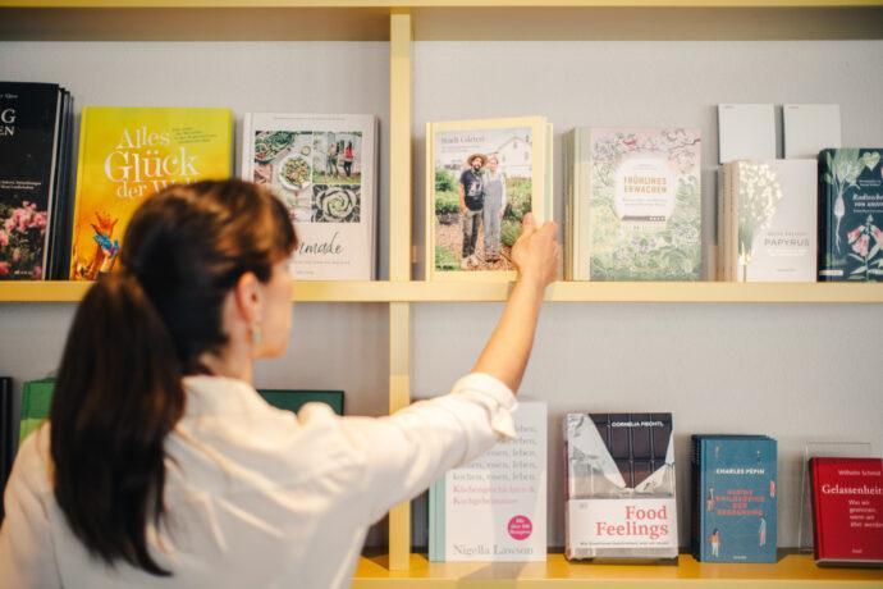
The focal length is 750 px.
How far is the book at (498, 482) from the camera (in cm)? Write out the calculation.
Opposite edges: (519, 400), (519, 561)
Actual size ≈ 32.1 cm
Size in pixels = 561 - 400 = 161 px
Distance = focal length × actual size / size in pixels = 750 × 32.1 / 161 = 149.5 cm
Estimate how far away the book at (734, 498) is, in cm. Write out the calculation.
Opposite edges: (734, 434), (734, 562)
Actual size ≈ 25.6 cm
Size in pixels = 562 - 434 = 128 px
Distance = focal length × actual size / size in pixels = 750 × 25.6 / 128 = 150.0 cm
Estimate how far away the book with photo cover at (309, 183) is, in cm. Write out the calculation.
Opposite edges: (309, 113), (309, 280)
Actual size ≈ 34.8 cm
Size in pixels = 280 - 113 = 167 px
Distance = focal length × actual size / size in pixels = 750 × 34.8 / 167 = 156.3 cm
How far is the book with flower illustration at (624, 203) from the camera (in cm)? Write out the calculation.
Opposite edges: (632, 128), (632, 281)
Actual size ≈ 30.3 cm
Size in pixels = 281 - 128 = 153 px
Distance = focal length × actual size / size in pixels = 750 × 30.3 / 153 = 148.5 cm
